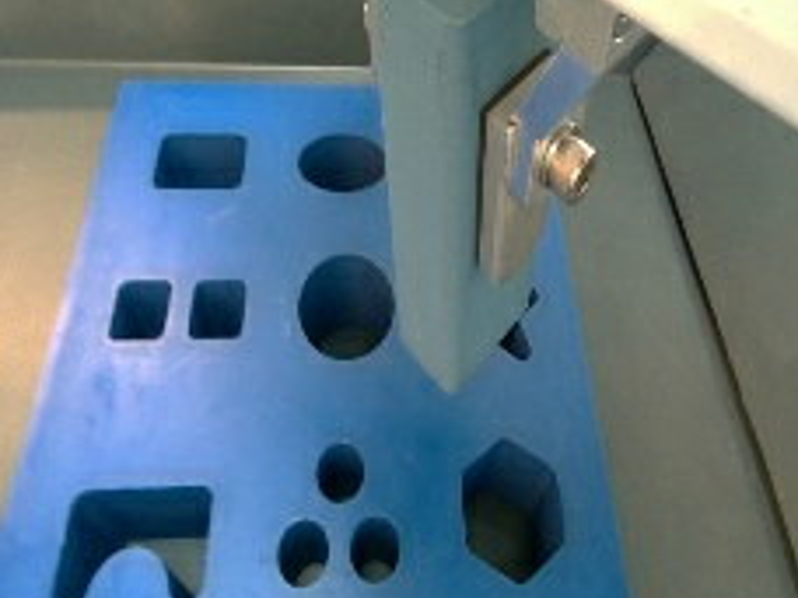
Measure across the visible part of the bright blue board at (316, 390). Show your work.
Physical size: about 22.7 cm
Edge pixels: (33, 416), (587, 367)
Size in pixels = sqrt((587 - 33)^2 + (416 - 367)^2) = 556 px
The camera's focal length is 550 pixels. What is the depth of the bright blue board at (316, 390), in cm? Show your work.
Distance from the camera = focal length * physical size / size in pixels = 550 * 22.7 / 556 = 22.5 cm
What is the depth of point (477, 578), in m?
0.202
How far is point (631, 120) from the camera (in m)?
0.392
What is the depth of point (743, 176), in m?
0.325
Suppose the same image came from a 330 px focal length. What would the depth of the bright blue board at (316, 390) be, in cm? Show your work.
Distance from the camera = focal length * physical size / size in pixels = 330 * 22.7 / 556 = 13.5 cm
